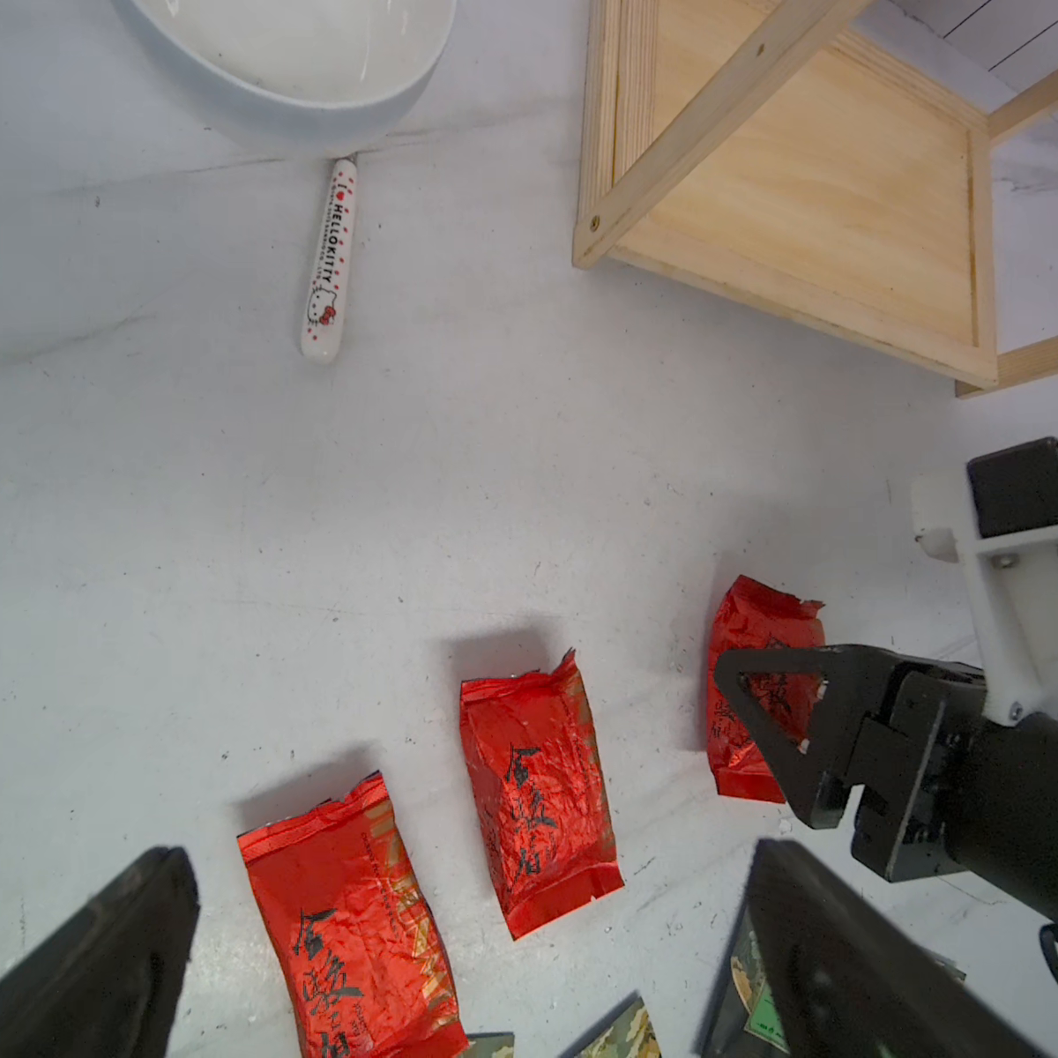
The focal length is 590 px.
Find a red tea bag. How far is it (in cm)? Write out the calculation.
Position in the image: (346, 912)
Edge pixels: (278, 956), (430, 910)
Span in the image = √((430 - 278)² + (956 - 910)²) = 159 px
Physical span ≈ 5.5 cm
Distance = focal length · physical span / span in the image = 590 · 5.5 / 159 = 20.4 cm
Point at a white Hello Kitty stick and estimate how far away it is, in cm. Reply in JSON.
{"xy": [329, 277], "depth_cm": 24.1}
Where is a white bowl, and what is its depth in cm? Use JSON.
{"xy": [299, 75], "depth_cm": 24.8}
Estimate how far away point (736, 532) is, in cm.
31.8
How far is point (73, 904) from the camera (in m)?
0.20
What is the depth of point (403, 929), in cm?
21.9
